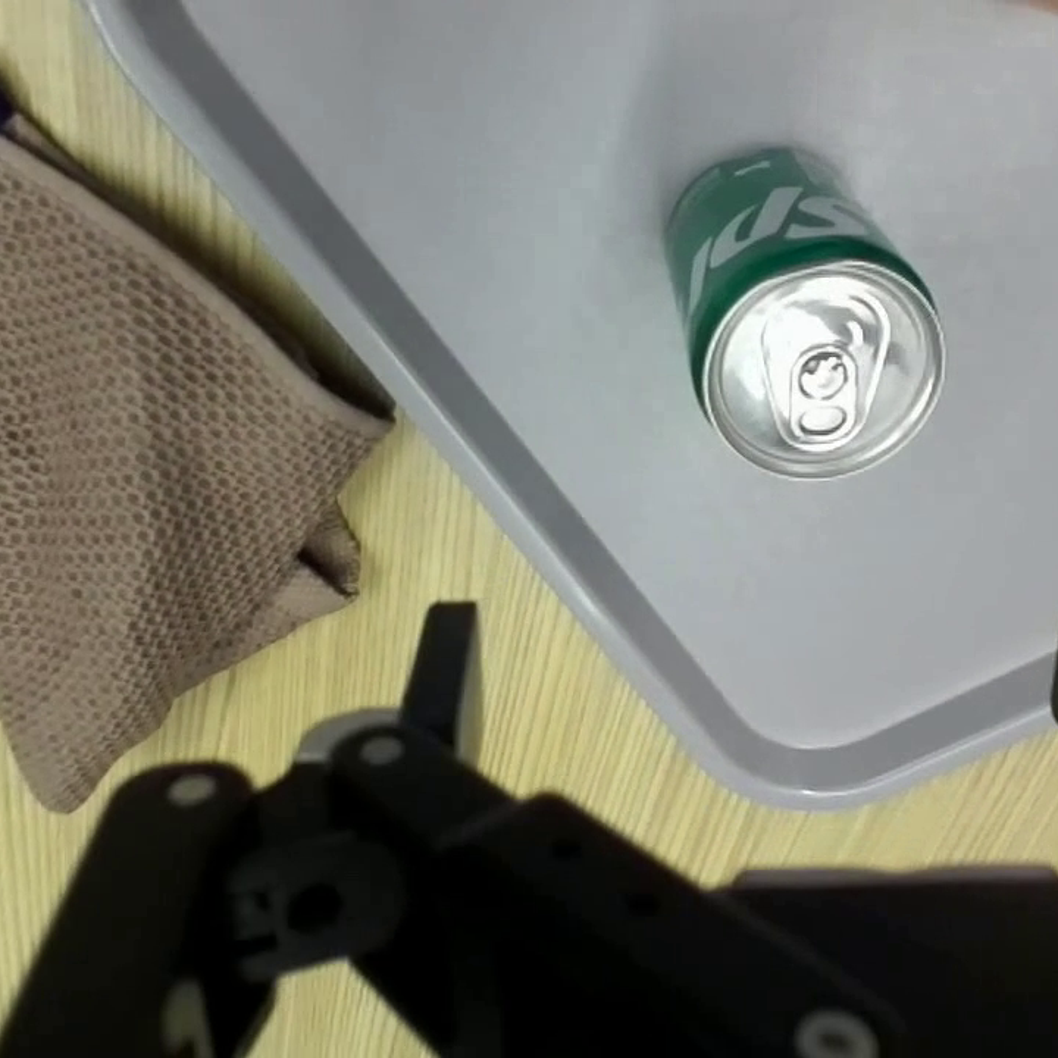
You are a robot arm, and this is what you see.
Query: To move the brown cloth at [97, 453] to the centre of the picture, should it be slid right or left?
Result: right
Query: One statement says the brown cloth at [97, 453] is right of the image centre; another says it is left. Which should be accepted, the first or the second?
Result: the second
